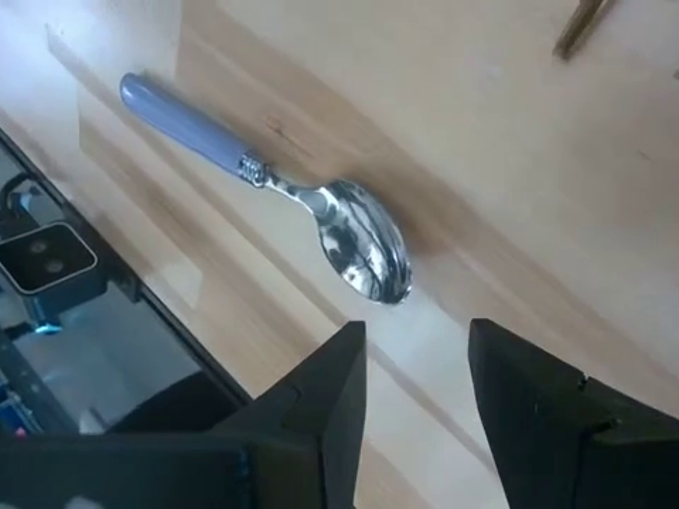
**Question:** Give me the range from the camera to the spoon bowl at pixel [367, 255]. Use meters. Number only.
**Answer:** 0.14

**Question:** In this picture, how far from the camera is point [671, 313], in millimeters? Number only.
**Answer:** 105

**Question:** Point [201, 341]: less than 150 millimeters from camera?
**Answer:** Nope.

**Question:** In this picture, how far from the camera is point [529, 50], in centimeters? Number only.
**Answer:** 10

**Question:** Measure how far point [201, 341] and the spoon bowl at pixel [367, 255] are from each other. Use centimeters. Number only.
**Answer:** 17

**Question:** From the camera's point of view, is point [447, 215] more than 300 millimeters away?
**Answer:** Nope.

